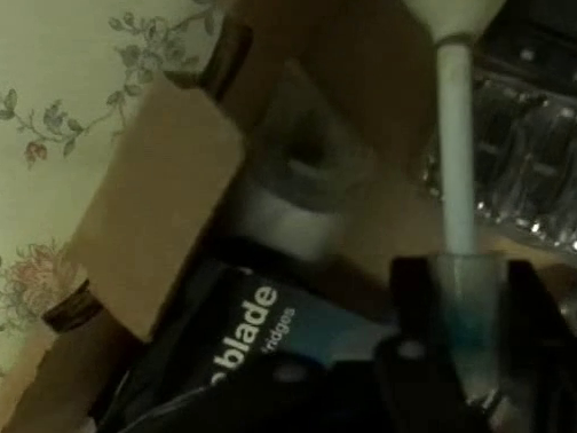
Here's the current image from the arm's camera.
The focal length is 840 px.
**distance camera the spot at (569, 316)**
10.5in

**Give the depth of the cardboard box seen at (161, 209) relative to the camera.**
7.8in

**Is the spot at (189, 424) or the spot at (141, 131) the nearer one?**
The spot at (189, 424)

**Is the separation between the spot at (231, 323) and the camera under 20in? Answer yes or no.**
Yes

